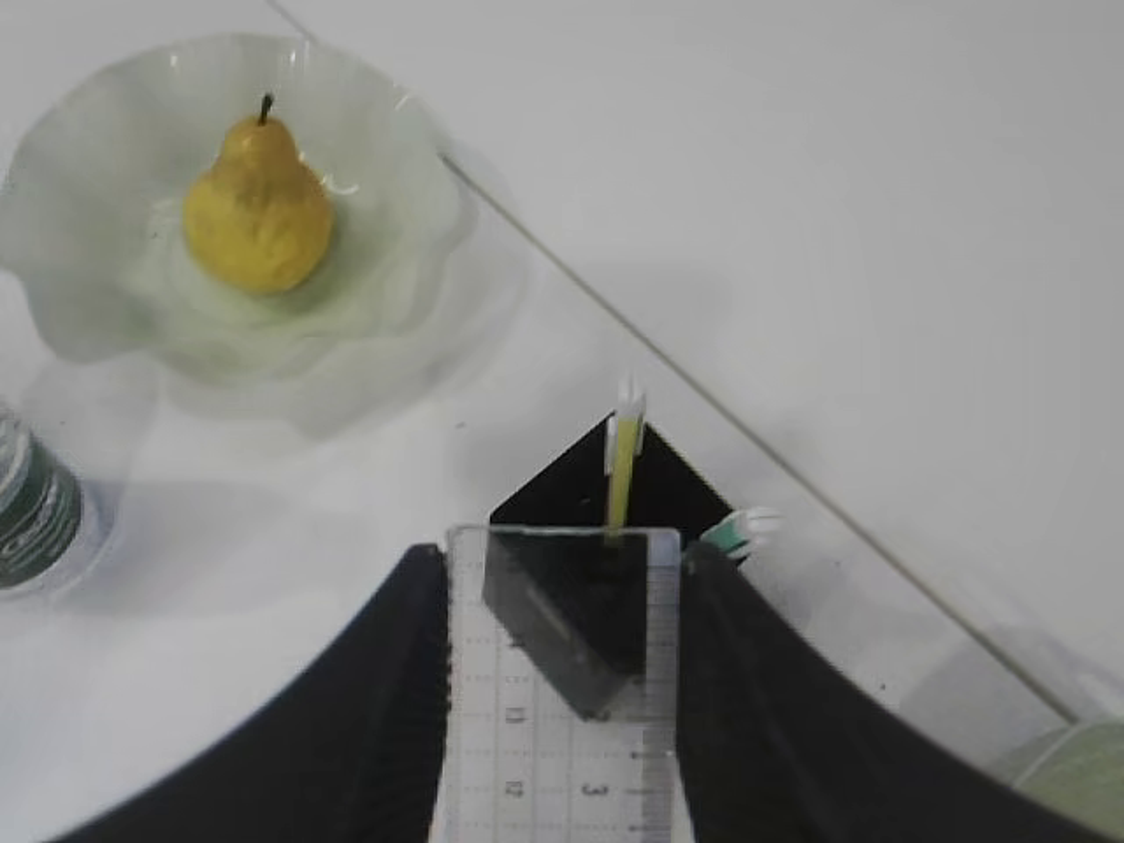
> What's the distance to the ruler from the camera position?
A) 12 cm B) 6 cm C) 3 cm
A) 12 cm
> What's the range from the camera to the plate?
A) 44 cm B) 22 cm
A) 44 cm
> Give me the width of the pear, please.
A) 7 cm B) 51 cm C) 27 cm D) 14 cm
A) 7 cm
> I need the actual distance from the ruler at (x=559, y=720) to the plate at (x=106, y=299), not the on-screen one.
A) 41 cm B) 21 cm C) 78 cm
A) 41 cm
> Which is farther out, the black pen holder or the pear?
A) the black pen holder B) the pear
B) the pear
